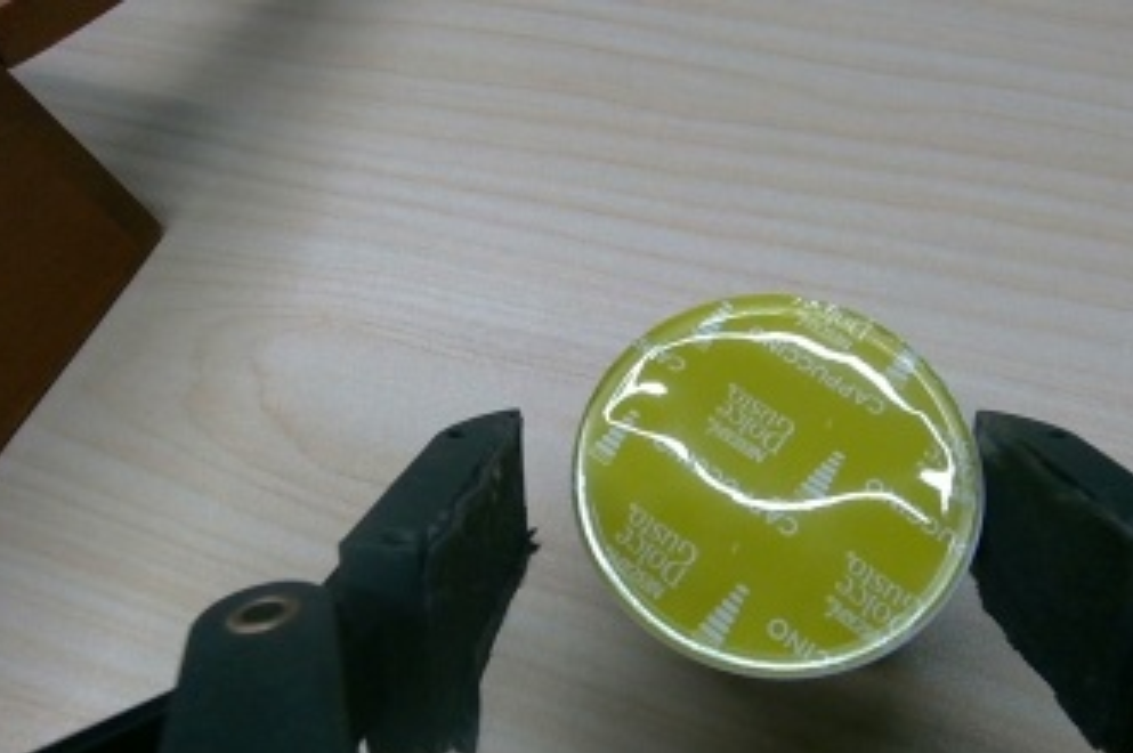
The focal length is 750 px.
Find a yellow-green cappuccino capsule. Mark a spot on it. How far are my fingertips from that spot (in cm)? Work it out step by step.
Where the fingertips would meet: at (738, 453), depth ≈ 11.2 cm
Yellow-green cappuccino capsule: at (778, 484), depth ≈ 9.4 cm
Forward = object depth - fingertip depth = 9.4 - 11.2 = -1.8 cm
Right of the fingertips ≈ 0.4 cm
Down from the fingertips ≈ 0.3 cm
Straight-line distance = sqrt(forward^2 + right^2 + down^2) = sqrt((-1.8)^2 + 0.4^2 + 0.3^2) = 1.9 cm
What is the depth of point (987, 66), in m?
0.178
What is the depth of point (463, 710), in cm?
7.6
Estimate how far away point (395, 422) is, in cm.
14.4
